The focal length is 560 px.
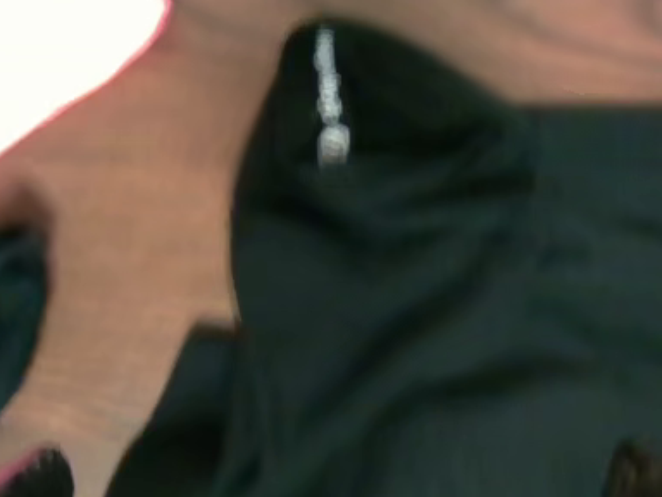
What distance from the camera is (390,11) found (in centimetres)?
32.5

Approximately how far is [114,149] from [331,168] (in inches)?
4.66

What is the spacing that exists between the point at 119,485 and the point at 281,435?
87mm

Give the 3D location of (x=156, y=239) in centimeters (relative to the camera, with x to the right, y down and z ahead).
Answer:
(-9.4, -0.5, 30.0)

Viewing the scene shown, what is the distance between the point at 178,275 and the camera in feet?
0.977

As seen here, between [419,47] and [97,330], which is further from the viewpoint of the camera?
[419,47]

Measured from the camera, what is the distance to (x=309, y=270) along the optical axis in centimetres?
30.0

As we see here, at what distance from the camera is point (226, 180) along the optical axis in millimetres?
306

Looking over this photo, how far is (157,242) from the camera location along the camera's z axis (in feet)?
0.982

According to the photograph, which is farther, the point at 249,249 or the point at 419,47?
the point at 419,47

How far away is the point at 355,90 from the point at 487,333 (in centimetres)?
15.1

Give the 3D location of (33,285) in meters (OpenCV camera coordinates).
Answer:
(-0.150, 0.019, 0.279)

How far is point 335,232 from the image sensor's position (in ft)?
0.995

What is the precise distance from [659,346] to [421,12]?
229 millimetres

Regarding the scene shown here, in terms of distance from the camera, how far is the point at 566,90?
32.4cm

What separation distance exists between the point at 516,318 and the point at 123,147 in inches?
9.18

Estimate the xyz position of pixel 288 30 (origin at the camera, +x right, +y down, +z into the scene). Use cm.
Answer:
(-2.4, -12.2, 32.0)

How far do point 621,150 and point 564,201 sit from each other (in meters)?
0.046

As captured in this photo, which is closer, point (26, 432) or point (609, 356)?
point (26, 432)

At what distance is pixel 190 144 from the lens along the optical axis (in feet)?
1.010

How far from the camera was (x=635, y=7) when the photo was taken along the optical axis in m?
0.333
